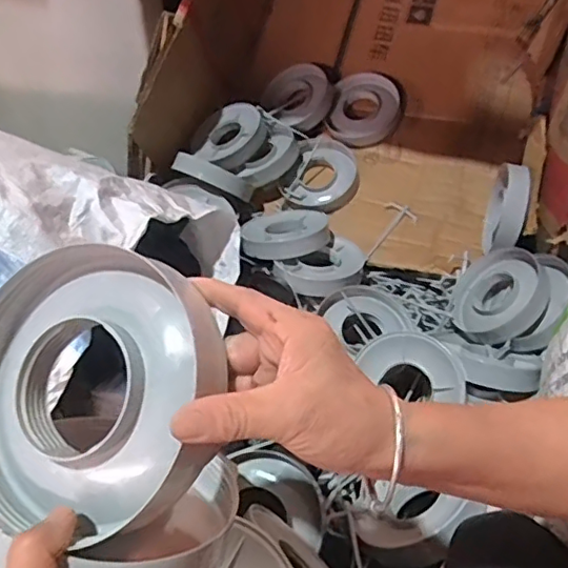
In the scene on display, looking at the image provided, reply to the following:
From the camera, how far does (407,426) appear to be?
1.011ft

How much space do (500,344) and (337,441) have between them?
642 mm

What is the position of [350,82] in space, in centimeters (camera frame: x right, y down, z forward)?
(13.9, -42.1, 120.0)

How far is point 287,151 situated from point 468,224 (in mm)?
379

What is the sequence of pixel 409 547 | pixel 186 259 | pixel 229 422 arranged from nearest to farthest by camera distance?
pixel 229 422, pixel 409 547, pixel 186 259

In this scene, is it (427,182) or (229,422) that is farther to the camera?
(427,182)

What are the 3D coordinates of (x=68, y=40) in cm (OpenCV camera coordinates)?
(-45.1, -51.2, 123.8)

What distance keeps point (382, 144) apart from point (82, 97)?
0.674 metres

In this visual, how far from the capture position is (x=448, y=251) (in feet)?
3.366

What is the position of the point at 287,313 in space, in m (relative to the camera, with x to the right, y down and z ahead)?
(0.002, 0.016, 0.320)

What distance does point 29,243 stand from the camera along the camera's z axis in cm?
68.5

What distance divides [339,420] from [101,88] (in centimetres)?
116.5

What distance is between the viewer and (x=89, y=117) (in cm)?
132.4

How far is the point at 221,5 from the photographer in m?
1.332

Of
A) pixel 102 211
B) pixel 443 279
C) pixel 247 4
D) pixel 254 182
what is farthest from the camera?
pixel 247 4

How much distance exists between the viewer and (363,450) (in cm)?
29.7

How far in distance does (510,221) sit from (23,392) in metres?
0.801

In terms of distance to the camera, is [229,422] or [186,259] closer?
[229,422]

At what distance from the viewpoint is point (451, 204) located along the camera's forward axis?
3.527 feet

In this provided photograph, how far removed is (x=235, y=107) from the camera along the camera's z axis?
1199 millimetres

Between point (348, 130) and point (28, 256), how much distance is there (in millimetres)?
705

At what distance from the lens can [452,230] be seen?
3.455ft

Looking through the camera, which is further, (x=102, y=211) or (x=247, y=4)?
(x=247, y=4)
